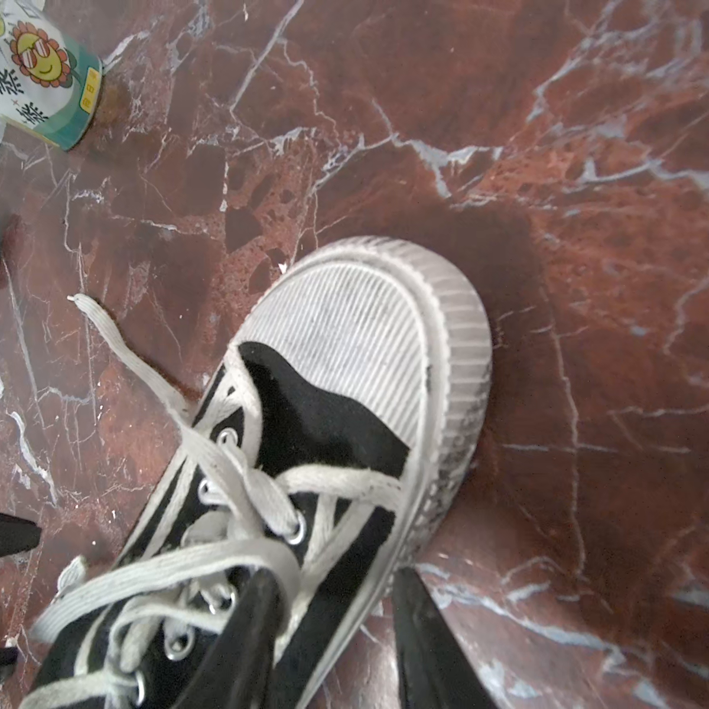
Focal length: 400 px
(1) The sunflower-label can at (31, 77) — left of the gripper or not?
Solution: Yep
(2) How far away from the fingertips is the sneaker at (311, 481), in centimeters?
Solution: 2.4
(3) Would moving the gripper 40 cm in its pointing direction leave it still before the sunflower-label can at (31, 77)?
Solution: Nope
